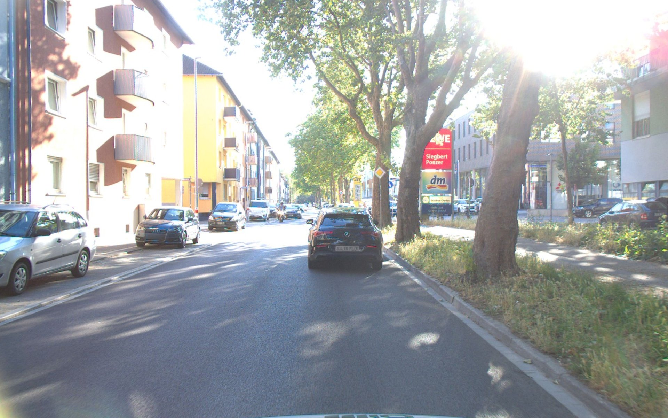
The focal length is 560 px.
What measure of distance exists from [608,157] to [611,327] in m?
51.0

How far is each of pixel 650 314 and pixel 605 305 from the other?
93 cm

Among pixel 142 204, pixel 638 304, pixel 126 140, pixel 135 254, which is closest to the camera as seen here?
pixel 638 304

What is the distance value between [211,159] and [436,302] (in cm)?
4355

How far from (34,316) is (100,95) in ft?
56.8

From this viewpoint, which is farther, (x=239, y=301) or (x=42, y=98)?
(x=42, y=98)

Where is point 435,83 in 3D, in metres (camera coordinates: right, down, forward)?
(3.16, -3.83, 18.50)

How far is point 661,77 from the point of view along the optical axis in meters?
32.1

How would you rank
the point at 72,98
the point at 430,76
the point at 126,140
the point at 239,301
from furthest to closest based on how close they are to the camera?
the point at 126,140, the point at 72,98, the point at 430,76, the point at 239,301

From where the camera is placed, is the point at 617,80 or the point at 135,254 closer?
the point at 135,254

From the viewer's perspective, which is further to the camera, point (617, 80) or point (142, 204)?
point (617, 80)

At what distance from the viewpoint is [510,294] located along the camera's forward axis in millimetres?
7609

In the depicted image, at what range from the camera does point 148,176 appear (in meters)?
30.6

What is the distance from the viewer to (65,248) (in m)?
11.5

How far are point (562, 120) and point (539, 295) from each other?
2728 cm

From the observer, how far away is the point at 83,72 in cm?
2176

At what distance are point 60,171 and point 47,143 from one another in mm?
1473

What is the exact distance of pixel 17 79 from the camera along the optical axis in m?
17.2

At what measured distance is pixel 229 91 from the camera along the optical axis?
57833 millimetres

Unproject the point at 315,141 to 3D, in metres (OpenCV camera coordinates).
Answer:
(-2.90, -7.28, 66.73)

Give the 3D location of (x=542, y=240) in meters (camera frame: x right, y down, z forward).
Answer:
(6.31, 1.02, 17.46)

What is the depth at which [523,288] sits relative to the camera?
8.34m

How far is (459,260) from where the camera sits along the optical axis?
36.7 feet
